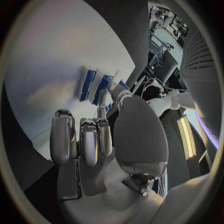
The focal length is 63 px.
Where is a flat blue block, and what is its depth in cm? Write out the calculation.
Position in the image: (87, 85)
Edges: (83, 100), (92, 70)
Apparent size = √((92 − 83)² + (100 − 70)²) = 31 px
Actual size ≈ 5.2 cm
Depth = focal length × actual size / apparent size = 63 × 5.2 / 31 = 10.6 cm
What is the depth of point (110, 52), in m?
0.102
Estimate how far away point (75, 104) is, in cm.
12.5
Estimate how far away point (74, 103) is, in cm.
11.9
